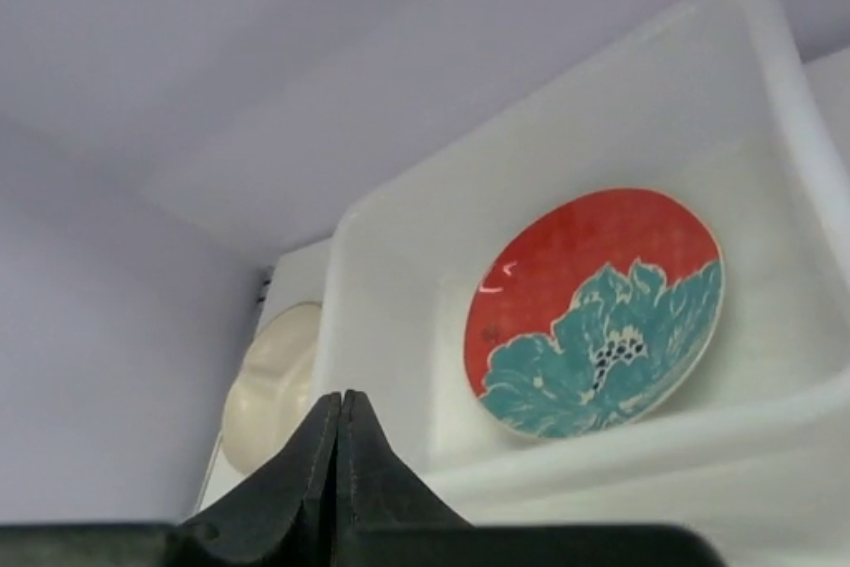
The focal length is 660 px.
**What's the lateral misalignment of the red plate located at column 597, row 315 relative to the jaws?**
Right: 7.1in

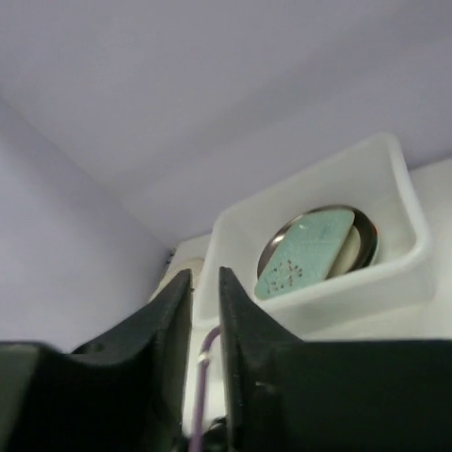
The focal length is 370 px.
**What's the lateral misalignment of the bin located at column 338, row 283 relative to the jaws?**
Right: 6.3in

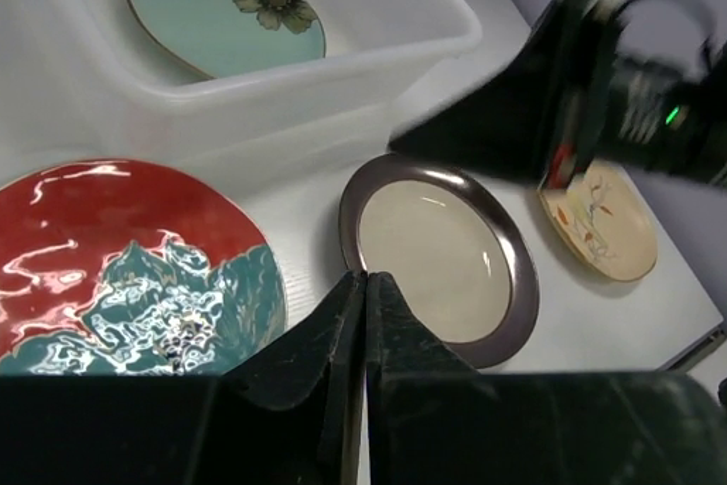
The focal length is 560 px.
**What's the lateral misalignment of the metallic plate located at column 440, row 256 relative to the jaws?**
Right: 2.3in

